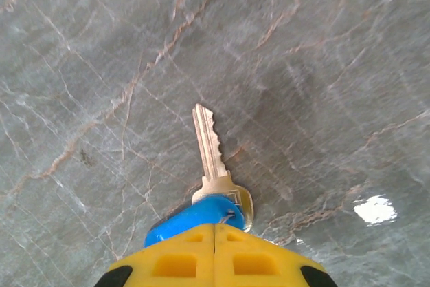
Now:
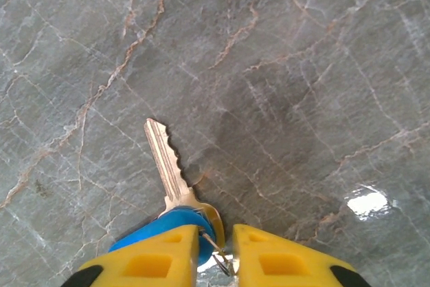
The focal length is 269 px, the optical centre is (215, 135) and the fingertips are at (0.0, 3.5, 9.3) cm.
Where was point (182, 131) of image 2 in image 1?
[223, 106]
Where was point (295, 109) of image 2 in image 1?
[328, 89]
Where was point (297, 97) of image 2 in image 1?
[332, 78]
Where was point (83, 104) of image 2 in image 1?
[131, 79]
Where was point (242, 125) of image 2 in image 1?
[280, 102]
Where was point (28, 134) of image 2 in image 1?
[76, 107]
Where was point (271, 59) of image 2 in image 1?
[310, 43]
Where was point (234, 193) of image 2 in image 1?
[268, 165]
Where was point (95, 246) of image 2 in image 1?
[134, 212]
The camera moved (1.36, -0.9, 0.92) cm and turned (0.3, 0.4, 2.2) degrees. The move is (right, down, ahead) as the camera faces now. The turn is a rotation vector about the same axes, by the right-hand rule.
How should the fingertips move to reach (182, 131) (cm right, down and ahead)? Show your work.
Match in image 1: (223, 106)
Lens distortion: small
Corrected for the turn = (223, 106) rotated by (-0.3, -0.4, -2.2) degrees = (220, 107)
Disparity in x = 220 − 182 = 38 px
Pixels from centre = 220 − 215 = 5 px
Depth = (focal length × move right − pixels from centre × move ahead) / disparity = (269 × 1.36 − 5 × 0.92) / 38 = (365.84 − 4.6) / 38 = 361.24 / 38 = 9.5 cm
Right of the camera = (x − centre x) × depth / focal length = (182 − 215) × 9.5 / 269 = -1.2 cm
Down from the camera = (y − centre y) × depth / focal length = (131 − 135) × 9.5 / 269 = -0.1 cm
From the fingertips = (right, down, depth) − fingertips = (-1.2, -0.1, 9.5) − (0.0, 3.5, 9.3) = (-1.2, -3.6, 0.2) cm
Between the fingers? no
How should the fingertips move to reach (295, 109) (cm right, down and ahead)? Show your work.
Match in image 1: (328, 89)
Lens distortion: small
Corrected for the turn = (328, 89) rotated by (-0.3, -0.4, -2.2) degrees = (324, 86)
Disparity in x = 324 − 295 = 29 px
Pixels from centre = 324 − 215 = 109 px
Depth = (focal length × move right − pixels from centre × move ahead) / disparity = (269 × 1.36 − 109 × 0.92) / 29 = (365.84 − 100.28) / 29 = 265.56 / 29 = 9.2 cm
Right of the camera = (x − centre x) × depth / focal length = (295 − 215) × 9.2 / 269 = 2.7 cm
Down from the camera = (y − centre y) × depth / focal length = (109 − 135) × 9.2 / 269 = -0.9 cm
From the fingertips = (right, down, depth) − fingertips = (2.7, -0.9, 9.2) − (0.0, 3.5, 9.3) = (2.7, -4.4, -0.1) cm
Between the fingers? no
